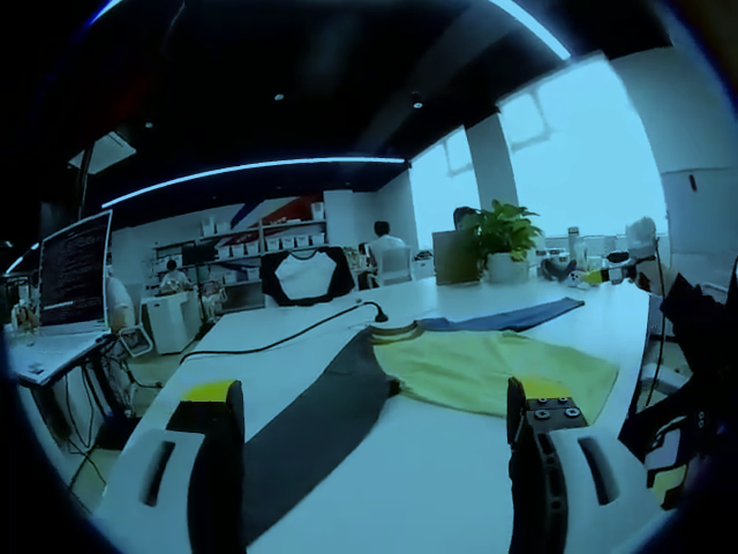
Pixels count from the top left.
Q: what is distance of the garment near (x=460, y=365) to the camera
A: Roughly 0.34m
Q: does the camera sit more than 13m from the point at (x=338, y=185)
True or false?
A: False
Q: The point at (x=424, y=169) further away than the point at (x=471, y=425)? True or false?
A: True
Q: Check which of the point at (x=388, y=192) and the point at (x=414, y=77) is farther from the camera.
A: The point at (x=388, y=192)
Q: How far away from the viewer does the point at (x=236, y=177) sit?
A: Roughly 3.89m
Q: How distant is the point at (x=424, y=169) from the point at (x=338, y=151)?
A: Roughly 1.58m
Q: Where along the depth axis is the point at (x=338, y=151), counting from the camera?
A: Roughly 3.76m
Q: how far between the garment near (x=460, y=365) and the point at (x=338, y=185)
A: Roughly 5.62m
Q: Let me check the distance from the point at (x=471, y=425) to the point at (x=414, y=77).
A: Roughly 2.88m
